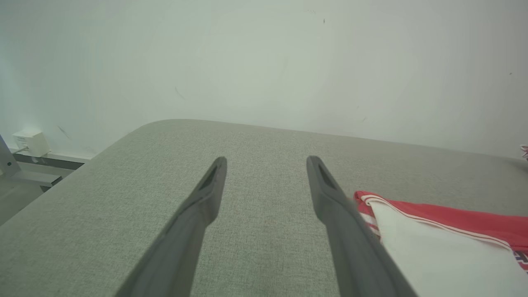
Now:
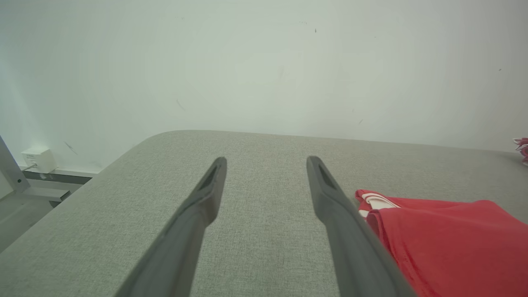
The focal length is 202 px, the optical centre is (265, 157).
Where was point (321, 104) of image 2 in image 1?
[326, 99]
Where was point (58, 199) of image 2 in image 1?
[49, 185]
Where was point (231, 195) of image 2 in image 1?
[228, 191]
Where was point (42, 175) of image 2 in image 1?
[33, 159]
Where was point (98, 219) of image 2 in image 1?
[84, 211]
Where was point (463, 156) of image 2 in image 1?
[469, 160]
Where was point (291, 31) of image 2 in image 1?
[299, 19]
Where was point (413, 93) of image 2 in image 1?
[421, 93]
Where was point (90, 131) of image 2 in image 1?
[84, 116]
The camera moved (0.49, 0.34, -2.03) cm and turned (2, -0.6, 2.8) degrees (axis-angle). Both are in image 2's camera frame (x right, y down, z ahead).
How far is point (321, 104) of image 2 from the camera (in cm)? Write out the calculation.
Match in image 1: (326, 99)
Lens distortion: small
With the camera's turn undone = (326, 99) rotated by (-2, 0.6, -2.8) degrees = (325, 103)
Disparity in x = 325 − 321 = 4 px, too small to triangulate
Estimated depth ≈ 62.8 cm
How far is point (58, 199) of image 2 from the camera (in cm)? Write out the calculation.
Match in image 1: (49, 185)
Lens distortion: too large to triangulate
Estimated depth ≈ 65.3 cm
